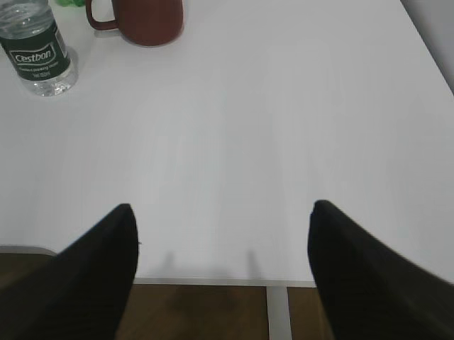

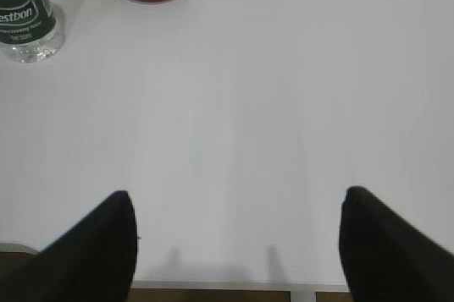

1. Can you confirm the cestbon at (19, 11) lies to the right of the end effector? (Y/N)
N
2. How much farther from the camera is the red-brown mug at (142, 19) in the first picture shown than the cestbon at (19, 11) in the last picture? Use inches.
2.9
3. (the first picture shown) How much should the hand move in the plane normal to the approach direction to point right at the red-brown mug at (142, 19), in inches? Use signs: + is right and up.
(-3.5, +2.0)
